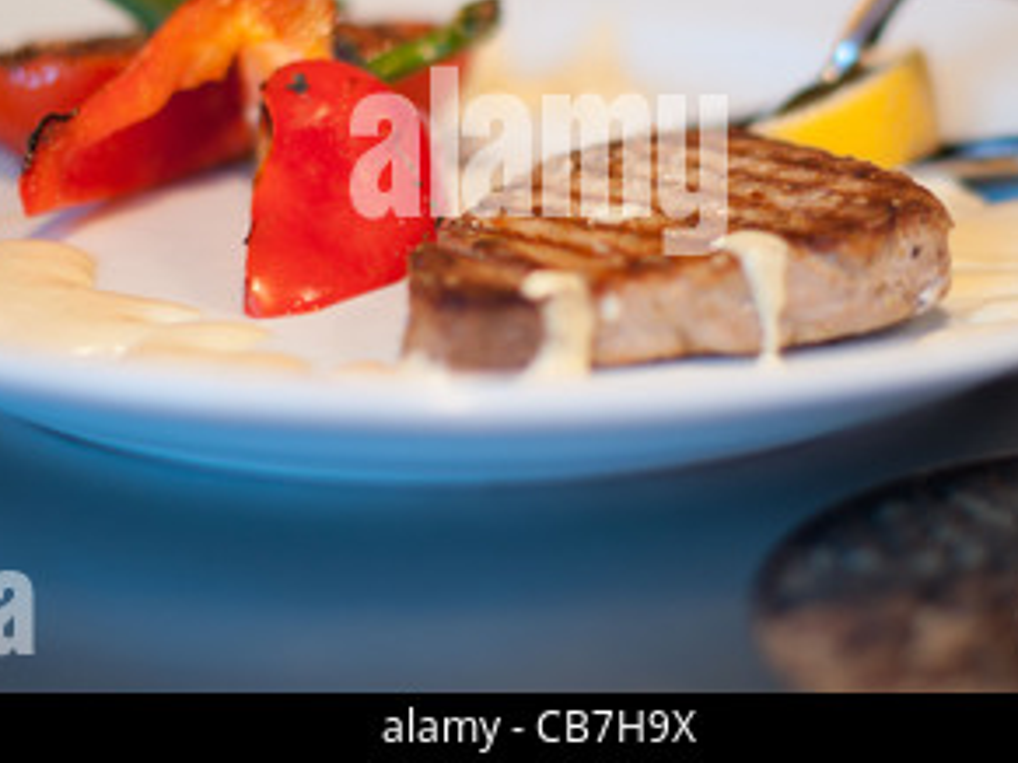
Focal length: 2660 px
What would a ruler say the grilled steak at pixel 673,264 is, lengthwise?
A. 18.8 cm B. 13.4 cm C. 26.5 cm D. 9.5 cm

D. 9.5 cm

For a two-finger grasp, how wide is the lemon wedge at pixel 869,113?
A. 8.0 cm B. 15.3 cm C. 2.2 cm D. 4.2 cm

C. 2.2 cm

